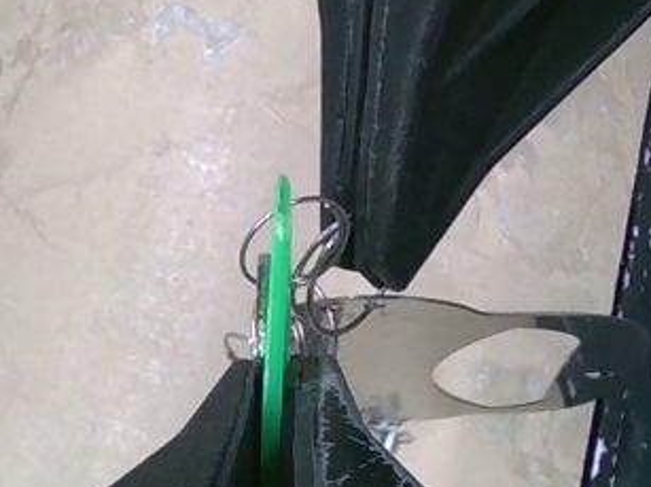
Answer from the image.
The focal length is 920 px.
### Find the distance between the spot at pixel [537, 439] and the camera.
Depth: 0.439 metres.

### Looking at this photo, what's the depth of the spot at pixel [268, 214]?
It's about 0.496 metres away.

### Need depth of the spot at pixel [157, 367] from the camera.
0.476 metres, roughly.

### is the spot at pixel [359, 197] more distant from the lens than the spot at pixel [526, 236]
No

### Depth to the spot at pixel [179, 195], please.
Approximately 0.510 metres.

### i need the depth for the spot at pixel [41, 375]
Maybe 0.483 metres.

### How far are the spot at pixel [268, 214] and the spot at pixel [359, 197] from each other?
Looks like 0.342 metres.

